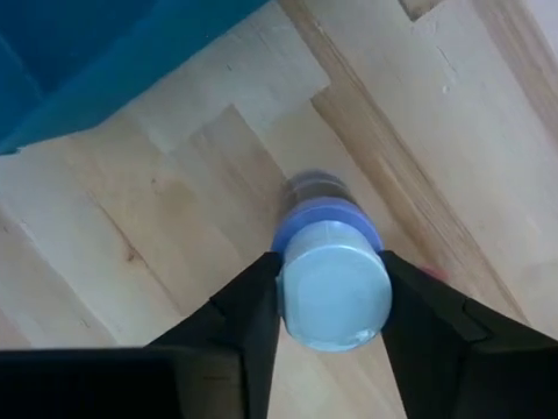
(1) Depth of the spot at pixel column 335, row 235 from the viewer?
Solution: Approx. 9.4 cm
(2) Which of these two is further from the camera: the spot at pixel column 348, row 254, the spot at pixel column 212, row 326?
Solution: The spot at pixel column 348, row 254
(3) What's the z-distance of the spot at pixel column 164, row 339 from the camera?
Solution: Approx. 6.2 cm
